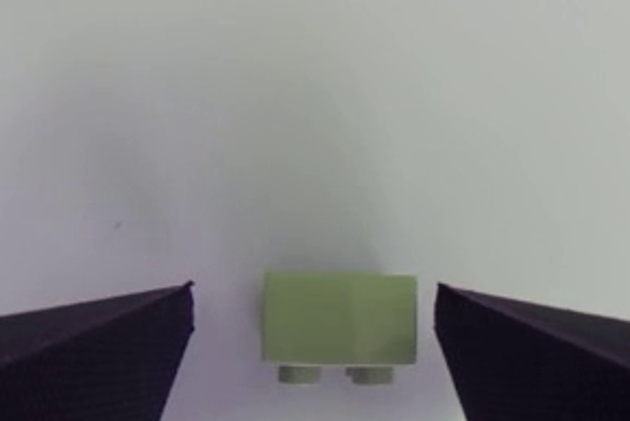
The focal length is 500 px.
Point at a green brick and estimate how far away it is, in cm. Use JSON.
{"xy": [341, 319], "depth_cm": 9.7}
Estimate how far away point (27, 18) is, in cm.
15.3
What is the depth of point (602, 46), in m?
0.161
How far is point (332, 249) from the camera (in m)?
0.135
